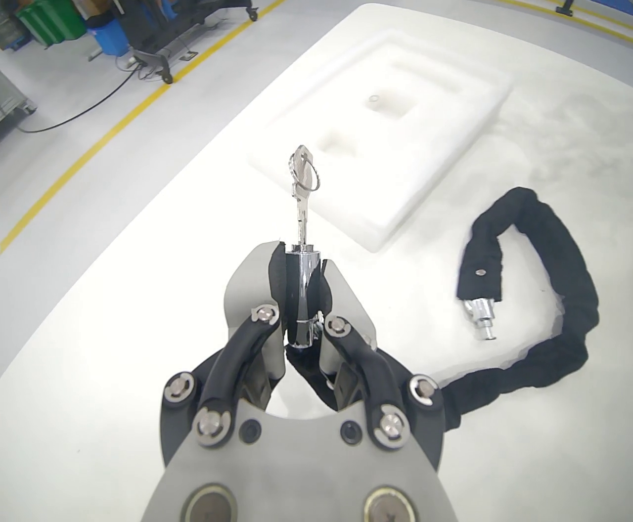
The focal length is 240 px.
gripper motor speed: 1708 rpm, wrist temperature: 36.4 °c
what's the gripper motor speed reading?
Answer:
the gripper motor speed is 1708 rpm.
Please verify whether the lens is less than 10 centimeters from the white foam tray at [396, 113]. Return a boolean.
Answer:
false
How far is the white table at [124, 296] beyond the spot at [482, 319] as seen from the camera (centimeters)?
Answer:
4.7 centimeters
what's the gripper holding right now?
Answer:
a shiny metal lock cylinder with a key in it
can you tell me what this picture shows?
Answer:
a robot gripper over a white table holds a chrome lock part with a key in it, with a black sleeved chain lying to the right and a white tray behind.
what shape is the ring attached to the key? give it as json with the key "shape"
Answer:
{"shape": "round"}
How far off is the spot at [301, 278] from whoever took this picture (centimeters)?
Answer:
11.1 centimeters
